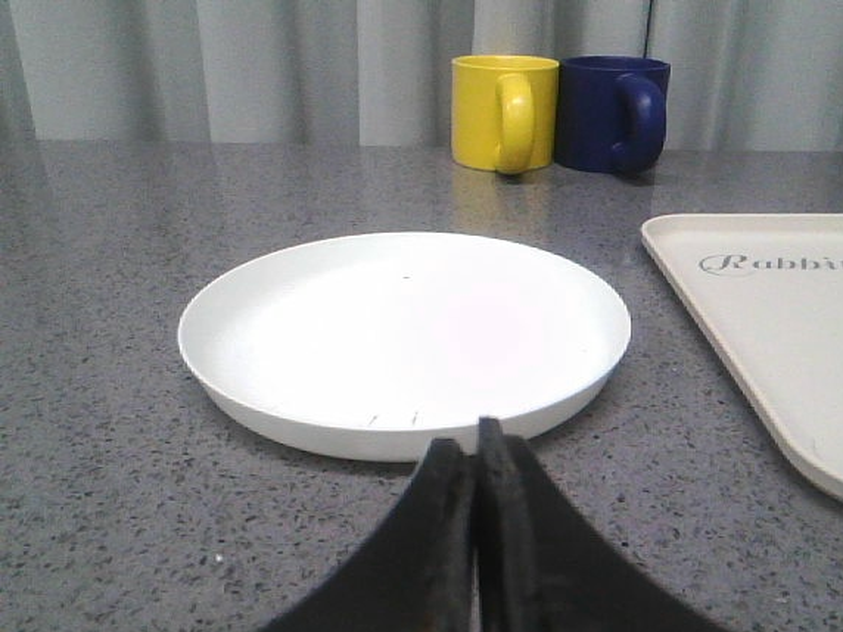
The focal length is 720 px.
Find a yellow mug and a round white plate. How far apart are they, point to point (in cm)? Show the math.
Yellow mug: at (503, 95), depth ~ 53.7 cm
Round white plate: at (372, 345), depth ~ 31.7 cm
Offset in the image plane ~ 19.0 cm
Depth offset = 53.7 - 31.7 = 22.0 cm
Straight-line distance = sqrt(offset in the image plane**2 + depth offset**2) = sqrt(19.0**2 + 22.0**2) = 29.1 cm
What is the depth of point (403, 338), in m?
0.324
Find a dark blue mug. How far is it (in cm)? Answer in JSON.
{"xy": [610, 99], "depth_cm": 55.8}
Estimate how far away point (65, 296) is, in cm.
35.8
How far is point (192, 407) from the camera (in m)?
0.272
